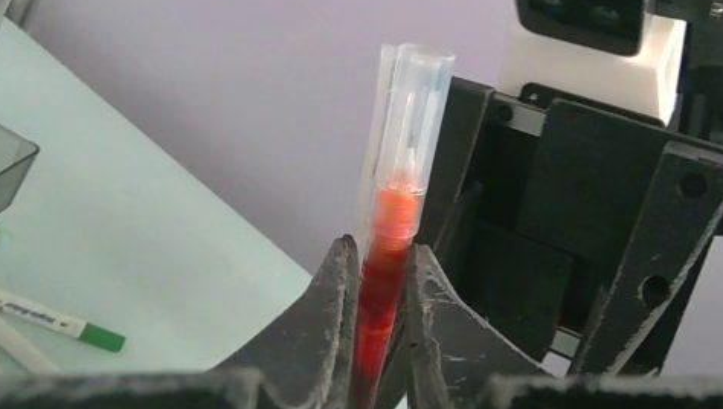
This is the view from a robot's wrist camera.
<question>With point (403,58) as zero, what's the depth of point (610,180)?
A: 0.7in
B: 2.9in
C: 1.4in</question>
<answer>B</answer>
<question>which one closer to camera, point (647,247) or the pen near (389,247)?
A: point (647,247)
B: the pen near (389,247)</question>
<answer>B</answer>
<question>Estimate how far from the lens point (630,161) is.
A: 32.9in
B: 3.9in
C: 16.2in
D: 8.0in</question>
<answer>D</answer>
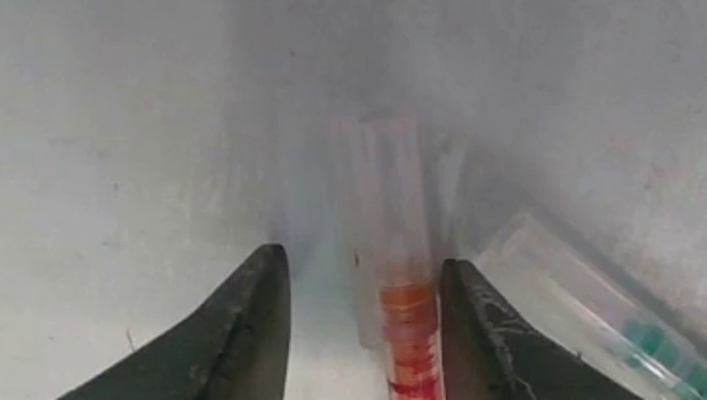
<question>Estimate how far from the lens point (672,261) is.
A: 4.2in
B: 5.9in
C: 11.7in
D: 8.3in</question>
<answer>B</answer>
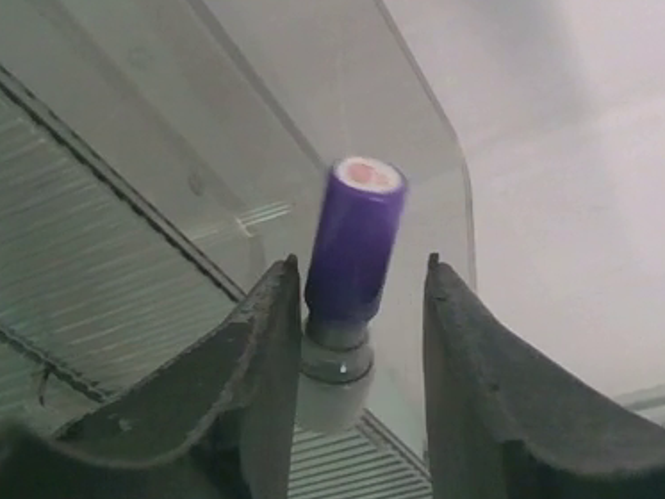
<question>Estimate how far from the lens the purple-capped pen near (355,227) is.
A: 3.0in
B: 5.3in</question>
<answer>B</answer>
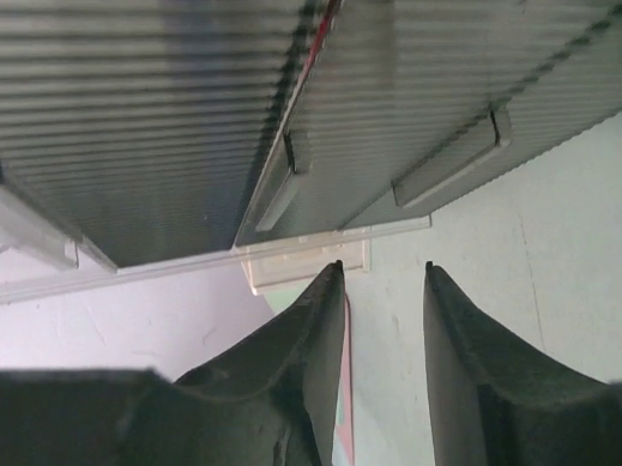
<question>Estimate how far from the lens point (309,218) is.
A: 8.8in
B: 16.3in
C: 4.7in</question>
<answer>A</answer>
